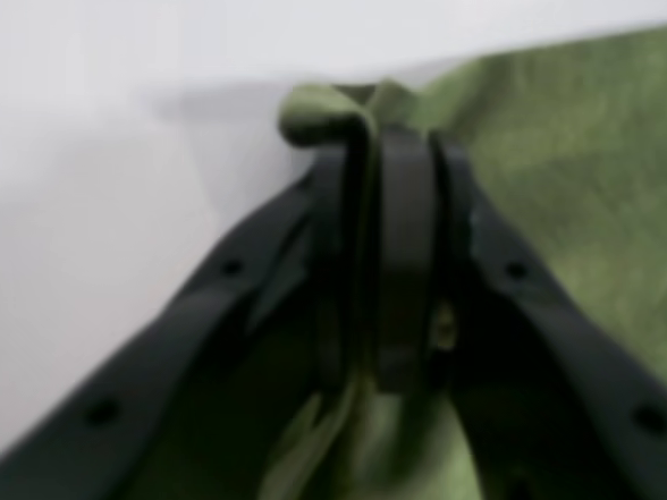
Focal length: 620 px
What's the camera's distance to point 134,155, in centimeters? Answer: Around 12.6 centimeters
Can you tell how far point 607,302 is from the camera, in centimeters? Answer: Around 12.5 centimeters
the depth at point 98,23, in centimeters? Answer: Around 12.5 centimeters
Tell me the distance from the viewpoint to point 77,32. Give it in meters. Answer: Around 0.126 meters
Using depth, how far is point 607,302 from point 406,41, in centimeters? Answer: Around 6.8 centimeters
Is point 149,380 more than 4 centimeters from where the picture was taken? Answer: Yes
